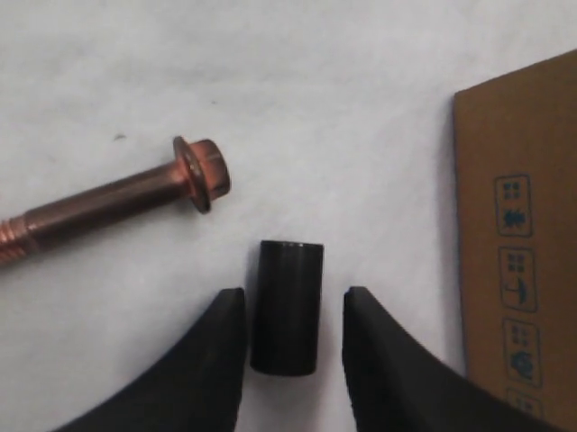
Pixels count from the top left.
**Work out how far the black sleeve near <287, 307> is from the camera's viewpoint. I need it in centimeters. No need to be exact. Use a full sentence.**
The distance between the lens and the black sleeve near <287, 307> is 12 cm.

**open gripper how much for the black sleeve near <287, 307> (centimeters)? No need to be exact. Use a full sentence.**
The breadth of the black sleeve near <287, 307> is about 2 cm.

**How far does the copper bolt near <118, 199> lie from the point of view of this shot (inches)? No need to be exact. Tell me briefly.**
The copper bolt near <118, 199> sits 4 in from the camera.

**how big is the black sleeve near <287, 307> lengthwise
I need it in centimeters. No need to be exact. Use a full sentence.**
The longest side of the black sleeve near <287, 307> is approximately 3 cm.

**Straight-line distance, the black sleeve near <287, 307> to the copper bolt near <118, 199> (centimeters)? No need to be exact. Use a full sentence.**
In the real scene, the black sleeve near <287, 307> and the copper bolt near <118, 199> are separated by 5 cm, point to point.

